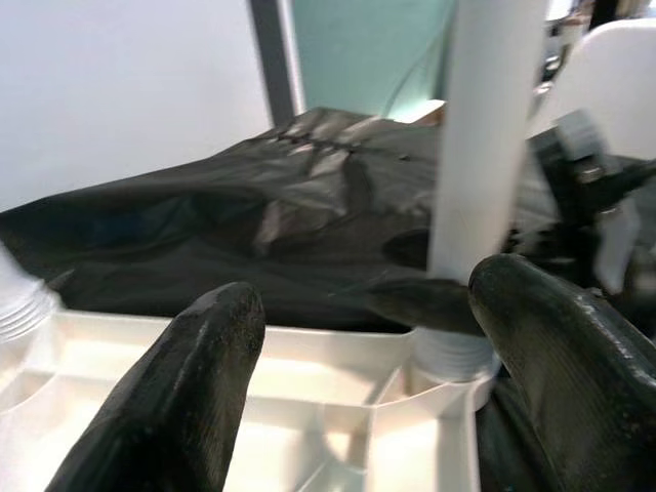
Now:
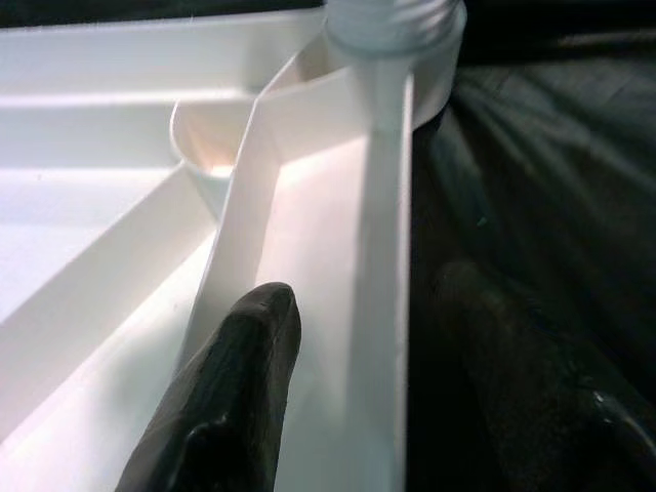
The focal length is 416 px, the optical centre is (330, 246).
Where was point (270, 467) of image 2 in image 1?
on the gripper
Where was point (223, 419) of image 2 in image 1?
on the gripper
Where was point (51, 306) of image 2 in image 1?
out of view
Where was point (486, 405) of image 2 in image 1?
on the gripper
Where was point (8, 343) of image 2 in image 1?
out of view
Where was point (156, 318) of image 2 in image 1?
out of view
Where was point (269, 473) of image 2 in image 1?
on the gripper
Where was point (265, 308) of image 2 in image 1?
on the gripper
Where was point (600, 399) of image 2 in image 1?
on the gripper
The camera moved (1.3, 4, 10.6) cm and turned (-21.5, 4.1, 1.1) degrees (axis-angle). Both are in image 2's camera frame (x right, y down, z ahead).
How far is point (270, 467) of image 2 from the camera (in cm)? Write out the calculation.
Match in image 1: it moves with the camera, so can't triangulate
Depth ≈ 6.9 cm
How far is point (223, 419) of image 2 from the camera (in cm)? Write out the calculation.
Match in image 1: it moves with the camera, so can't triangulate
Depth ≈ 5.7 cm
